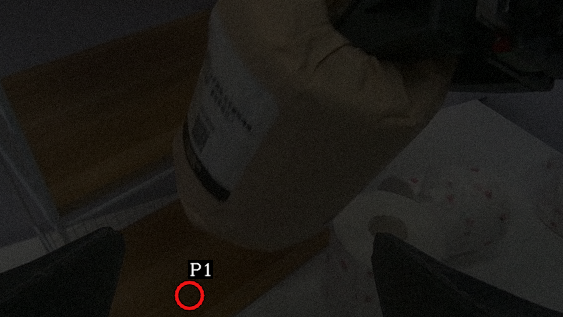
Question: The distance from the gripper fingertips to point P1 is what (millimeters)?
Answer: 360

